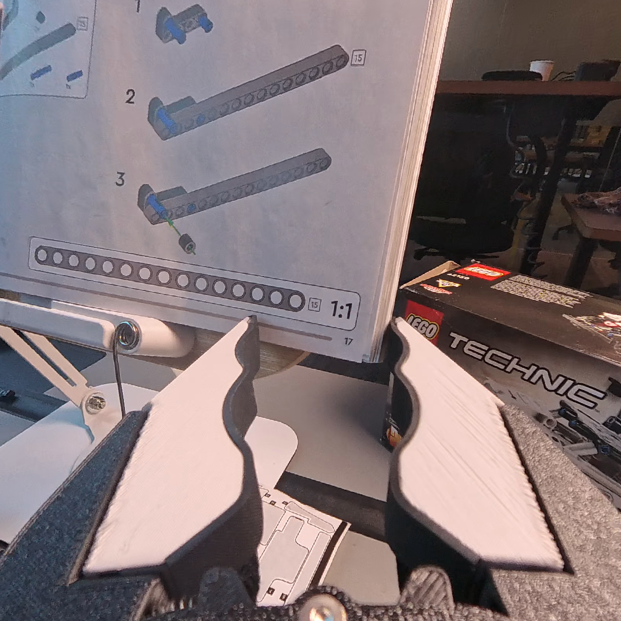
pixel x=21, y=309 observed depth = 0.174 metres
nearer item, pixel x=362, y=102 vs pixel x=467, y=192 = pixel x=362, y=102
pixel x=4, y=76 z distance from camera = 0.187 metres
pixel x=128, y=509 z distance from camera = 0.067 metres
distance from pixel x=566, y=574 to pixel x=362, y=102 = 0.138 metres
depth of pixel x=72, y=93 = 0.173 metres
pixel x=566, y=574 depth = 0.054 metres
